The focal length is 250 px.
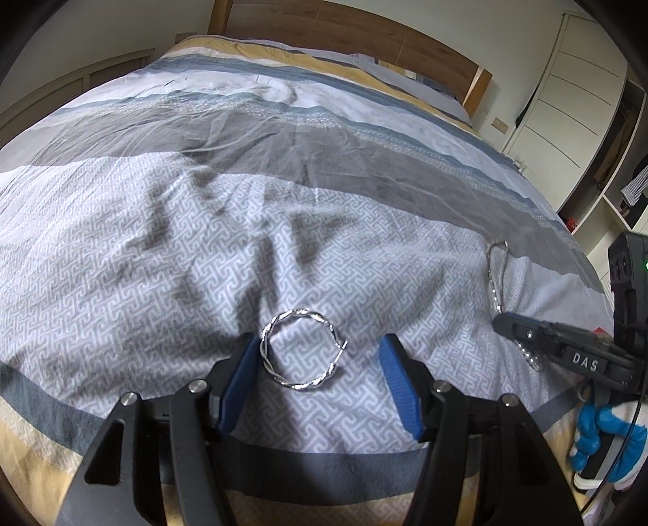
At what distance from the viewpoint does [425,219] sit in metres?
0.202

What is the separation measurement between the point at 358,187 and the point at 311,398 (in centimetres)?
16.7

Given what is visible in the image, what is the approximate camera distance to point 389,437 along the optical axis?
3.49 inches

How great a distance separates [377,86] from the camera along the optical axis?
2.838ft

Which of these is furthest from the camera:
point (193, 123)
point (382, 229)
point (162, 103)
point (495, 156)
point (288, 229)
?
point (495, 156)

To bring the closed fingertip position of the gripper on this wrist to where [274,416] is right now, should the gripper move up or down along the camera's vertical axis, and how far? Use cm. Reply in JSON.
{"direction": "down", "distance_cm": 2.1}

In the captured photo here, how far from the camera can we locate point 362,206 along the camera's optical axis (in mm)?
184

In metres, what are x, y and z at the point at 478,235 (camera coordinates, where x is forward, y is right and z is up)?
(0.218, 0.164, 0.039)

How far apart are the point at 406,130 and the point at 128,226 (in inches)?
19.41

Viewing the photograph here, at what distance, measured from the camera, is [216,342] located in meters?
0.094

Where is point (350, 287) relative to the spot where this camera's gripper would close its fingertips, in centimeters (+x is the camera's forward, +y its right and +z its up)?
(0.1, 1.6, 2.7)

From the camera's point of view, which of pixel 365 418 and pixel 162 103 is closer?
pixel 365 418

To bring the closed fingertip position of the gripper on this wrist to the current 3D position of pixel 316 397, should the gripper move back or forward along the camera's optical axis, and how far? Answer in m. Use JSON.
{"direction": "back", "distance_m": 0.037}

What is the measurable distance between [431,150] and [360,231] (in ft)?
1.134

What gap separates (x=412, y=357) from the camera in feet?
0.382

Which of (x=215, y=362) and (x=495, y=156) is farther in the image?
(x=495, y=156)

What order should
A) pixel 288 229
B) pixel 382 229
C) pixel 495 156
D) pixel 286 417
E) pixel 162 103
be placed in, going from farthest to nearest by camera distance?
pixel 495 156 > pixel 162 103 > pixel 382 229 > pixel 288 229 > pixel 286 417

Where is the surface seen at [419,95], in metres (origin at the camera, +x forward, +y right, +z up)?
(1.004, 0.531, 0.950)

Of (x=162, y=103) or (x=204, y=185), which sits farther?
(x=162, y=103)

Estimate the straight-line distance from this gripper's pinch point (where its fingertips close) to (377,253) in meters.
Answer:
0.064

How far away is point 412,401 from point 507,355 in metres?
0.124

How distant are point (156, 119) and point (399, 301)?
32.6cm

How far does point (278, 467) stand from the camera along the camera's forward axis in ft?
0.234

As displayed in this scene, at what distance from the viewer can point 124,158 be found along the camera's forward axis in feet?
0.485

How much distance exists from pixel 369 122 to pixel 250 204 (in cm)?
34.0

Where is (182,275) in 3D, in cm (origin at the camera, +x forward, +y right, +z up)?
(10.6, -6.6, -0.1)

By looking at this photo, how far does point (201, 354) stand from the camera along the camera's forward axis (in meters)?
0.088
